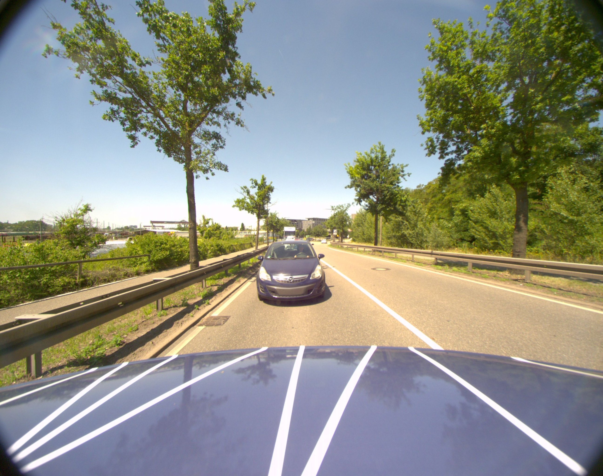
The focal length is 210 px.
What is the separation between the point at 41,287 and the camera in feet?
17.6

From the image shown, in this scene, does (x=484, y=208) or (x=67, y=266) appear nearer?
(x=67, y=266)

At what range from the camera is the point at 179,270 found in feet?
34.9

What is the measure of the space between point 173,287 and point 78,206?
14.4m

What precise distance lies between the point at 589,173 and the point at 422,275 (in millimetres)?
19273

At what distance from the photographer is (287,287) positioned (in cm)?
460

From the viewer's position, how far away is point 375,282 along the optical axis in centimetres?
760

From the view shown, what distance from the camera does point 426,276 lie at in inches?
330

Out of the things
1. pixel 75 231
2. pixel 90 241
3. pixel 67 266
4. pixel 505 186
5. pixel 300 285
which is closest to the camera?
pixel 300 285

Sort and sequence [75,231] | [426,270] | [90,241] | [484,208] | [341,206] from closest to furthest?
[426,270] < [75,231] < [90,241] < [484,208] < [341,206]

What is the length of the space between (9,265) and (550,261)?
18.8 meters

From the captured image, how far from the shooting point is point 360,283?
7.52 m

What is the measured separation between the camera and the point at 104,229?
12.8 m

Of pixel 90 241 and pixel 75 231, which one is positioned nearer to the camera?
pixel 75 231

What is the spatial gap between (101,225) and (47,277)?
8.68 metres

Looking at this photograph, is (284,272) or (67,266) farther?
(67,266)

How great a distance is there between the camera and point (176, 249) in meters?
11.7

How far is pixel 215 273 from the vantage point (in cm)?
634

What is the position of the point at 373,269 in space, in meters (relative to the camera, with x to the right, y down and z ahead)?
(3.48, 1.44, 10.35)

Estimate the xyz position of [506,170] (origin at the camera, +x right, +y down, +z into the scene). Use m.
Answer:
(6.82, -2.35, 7.10)

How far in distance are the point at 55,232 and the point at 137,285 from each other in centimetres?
905

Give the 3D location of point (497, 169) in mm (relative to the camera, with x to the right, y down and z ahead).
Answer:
(6257, -2269, 6804)

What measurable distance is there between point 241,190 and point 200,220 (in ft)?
32.5
